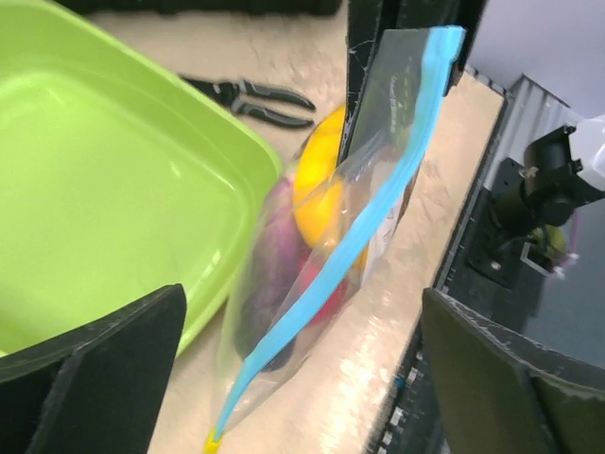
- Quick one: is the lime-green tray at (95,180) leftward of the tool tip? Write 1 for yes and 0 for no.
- 1
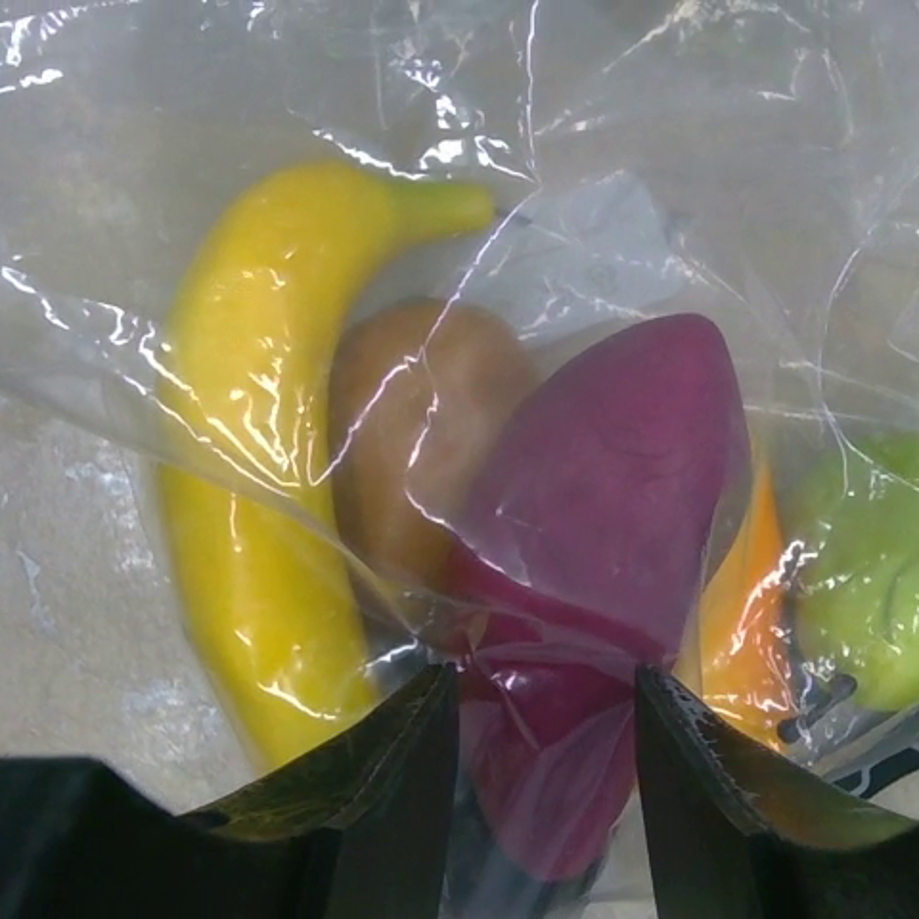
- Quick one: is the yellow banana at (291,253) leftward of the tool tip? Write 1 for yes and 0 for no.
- 1
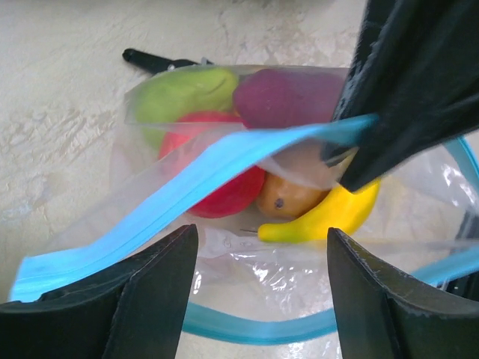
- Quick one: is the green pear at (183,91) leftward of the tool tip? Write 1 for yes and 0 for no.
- 1
